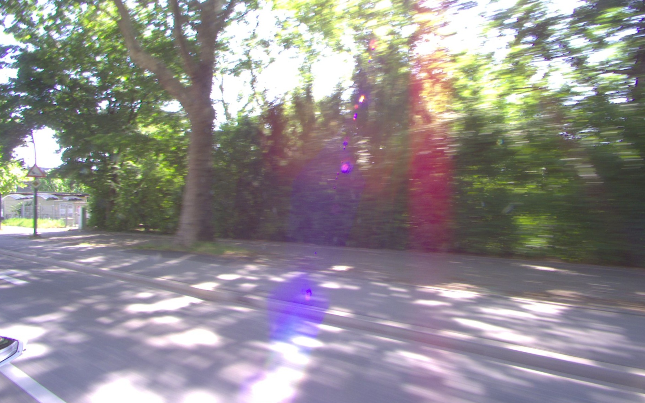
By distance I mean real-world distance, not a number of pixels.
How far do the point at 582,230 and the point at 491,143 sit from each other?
2879 mm

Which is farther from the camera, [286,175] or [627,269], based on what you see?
[286,175]

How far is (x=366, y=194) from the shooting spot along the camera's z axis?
11521 millimetres

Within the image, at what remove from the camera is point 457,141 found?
9.61 metres

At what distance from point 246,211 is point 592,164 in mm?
12791

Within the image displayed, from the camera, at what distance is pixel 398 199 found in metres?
10.2

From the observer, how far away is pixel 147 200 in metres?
18.4

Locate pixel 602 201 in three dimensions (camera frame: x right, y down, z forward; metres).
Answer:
(6.29, 0.01, 7.52)

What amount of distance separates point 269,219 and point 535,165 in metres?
9.29

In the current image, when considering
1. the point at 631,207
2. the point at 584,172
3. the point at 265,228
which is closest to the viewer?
the point at 631,207

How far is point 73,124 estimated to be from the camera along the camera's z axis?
789 inches

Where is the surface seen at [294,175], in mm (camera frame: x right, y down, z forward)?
(-1043, -926, 12638)

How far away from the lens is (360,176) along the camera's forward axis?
11037mm

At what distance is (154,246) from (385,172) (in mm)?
8230

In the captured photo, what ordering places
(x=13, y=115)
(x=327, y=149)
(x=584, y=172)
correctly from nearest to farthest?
1. (x=584, y=172)
2. (x=327, y=149)
3. (x=13, y=115)

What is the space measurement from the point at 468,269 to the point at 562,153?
3.61m

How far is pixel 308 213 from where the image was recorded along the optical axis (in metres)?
12.4

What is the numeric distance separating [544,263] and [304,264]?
232 inches

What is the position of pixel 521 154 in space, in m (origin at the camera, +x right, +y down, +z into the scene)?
(5.04, -1.14, 8.52)

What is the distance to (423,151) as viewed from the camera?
9.15 meters

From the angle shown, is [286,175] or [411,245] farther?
[286,175]

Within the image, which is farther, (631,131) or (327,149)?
(327,149)

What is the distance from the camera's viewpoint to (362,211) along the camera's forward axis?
10963 millimetres
